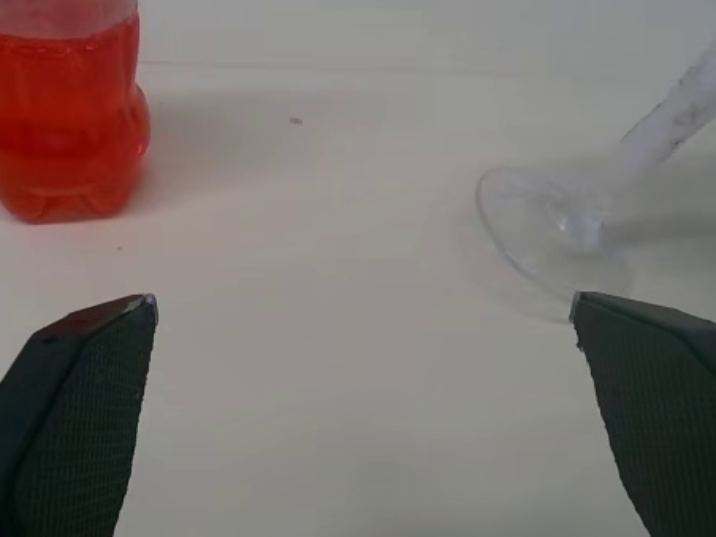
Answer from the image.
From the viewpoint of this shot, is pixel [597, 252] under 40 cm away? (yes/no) yes
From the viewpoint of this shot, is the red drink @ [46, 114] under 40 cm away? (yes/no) yes
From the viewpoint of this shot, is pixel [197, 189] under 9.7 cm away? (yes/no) no
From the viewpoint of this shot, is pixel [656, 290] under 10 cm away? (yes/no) no
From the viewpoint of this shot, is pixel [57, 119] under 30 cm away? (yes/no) yes
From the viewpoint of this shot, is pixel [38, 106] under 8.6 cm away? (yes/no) no
